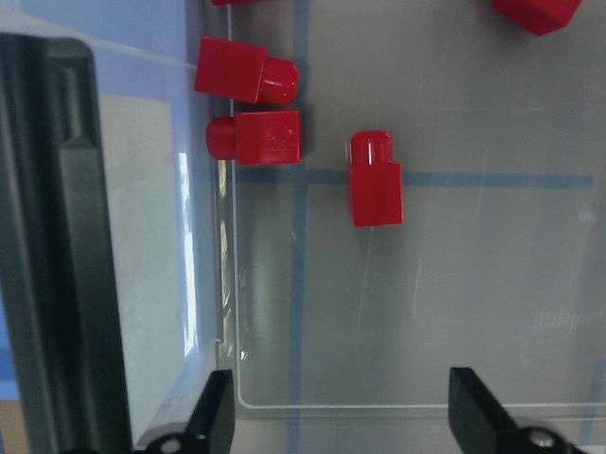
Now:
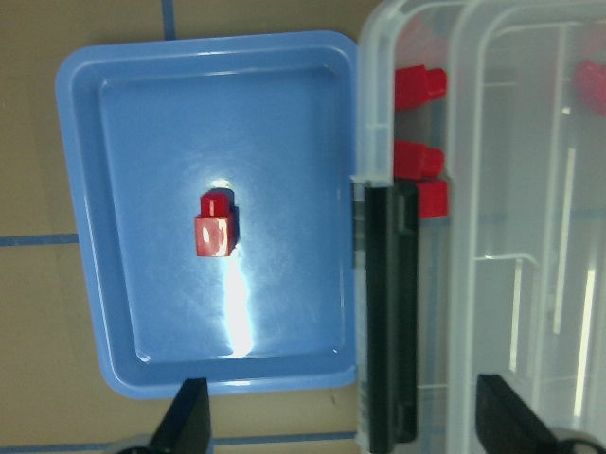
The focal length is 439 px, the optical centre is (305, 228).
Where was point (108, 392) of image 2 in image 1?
out of view
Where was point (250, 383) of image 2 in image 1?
hidden
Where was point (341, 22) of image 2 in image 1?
out of view
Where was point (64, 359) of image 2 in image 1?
out of view
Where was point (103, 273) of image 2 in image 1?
out of view
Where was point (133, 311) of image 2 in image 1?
out of view
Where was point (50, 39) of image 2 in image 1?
out of view
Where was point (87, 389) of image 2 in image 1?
out of view
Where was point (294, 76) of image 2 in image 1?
out of view
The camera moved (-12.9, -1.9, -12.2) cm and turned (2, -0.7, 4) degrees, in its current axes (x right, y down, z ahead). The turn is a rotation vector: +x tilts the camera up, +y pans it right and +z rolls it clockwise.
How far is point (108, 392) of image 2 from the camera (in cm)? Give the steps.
Match in image 1: out of view, so can't triangulate
Depth ≈ 45.9 cm
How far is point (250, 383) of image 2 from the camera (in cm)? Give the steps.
Match in image 1: hidden, so can't triangulate
Depth ≈ 43.3 cm
